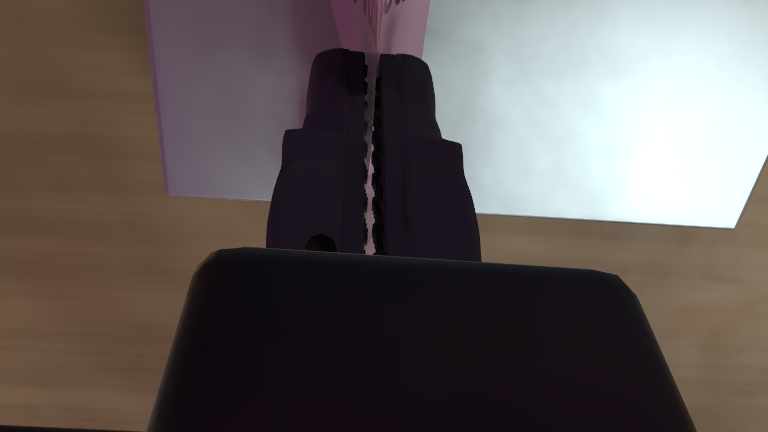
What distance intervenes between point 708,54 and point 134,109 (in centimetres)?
19.1

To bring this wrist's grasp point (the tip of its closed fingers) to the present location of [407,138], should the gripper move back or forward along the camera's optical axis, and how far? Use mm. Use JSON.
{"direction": "back", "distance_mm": 37}

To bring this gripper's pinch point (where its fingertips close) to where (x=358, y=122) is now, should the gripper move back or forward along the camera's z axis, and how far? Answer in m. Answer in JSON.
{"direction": "back", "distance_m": 0.032}

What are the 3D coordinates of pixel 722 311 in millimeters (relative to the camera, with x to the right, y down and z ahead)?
(152, 43, 332)

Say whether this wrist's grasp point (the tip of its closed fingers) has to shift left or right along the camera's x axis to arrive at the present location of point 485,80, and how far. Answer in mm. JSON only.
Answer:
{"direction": "right", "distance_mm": 31}

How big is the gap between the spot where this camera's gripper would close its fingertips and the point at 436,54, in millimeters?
38

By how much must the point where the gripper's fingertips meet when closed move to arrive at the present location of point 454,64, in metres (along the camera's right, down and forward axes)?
(0.022, -0.012, 0.033)

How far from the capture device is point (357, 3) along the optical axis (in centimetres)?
16.3

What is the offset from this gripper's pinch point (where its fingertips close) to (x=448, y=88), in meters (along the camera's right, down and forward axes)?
(0.021, -0.006, 0.037)

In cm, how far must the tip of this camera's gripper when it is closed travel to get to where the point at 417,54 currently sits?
2.4

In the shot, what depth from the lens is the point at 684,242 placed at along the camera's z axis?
308 mm

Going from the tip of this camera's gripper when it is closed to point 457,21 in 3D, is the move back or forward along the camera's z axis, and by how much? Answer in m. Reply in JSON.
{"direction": "forward", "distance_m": 0.026}

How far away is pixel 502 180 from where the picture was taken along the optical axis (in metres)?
0.221

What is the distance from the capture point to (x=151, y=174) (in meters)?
0.285

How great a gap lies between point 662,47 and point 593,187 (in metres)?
0.046

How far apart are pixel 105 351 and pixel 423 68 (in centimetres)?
24.9

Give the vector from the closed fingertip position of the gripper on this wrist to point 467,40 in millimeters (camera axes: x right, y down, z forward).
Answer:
(25, -17, 29)

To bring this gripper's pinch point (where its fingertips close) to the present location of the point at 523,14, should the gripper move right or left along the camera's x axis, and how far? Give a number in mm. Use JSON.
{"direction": "right", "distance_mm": 39}

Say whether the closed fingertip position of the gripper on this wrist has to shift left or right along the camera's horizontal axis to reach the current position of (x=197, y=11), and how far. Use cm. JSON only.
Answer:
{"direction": "left", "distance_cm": 4.5}

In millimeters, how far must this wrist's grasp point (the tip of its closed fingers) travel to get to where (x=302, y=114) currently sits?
46
